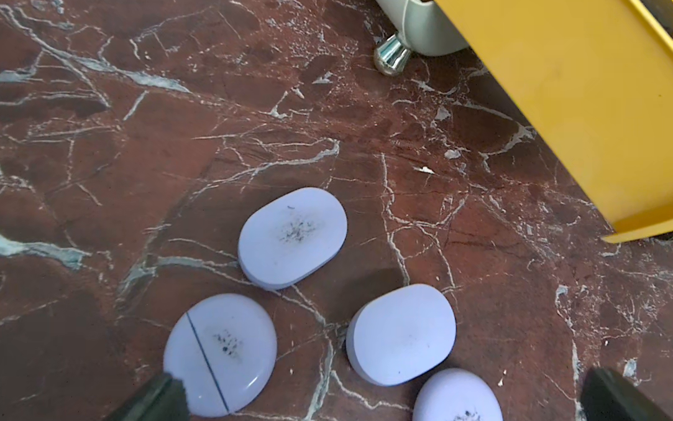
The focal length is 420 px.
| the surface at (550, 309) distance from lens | 277mm |
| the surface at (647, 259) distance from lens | 308mm |
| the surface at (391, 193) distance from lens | 277mm |
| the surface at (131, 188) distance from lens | 243mm |
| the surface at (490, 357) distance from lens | 258mm |
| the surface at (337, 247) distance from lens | 232mm |
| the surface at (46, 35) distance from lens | 257mm |
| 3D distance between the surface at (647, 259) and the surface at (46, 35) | 438mm |
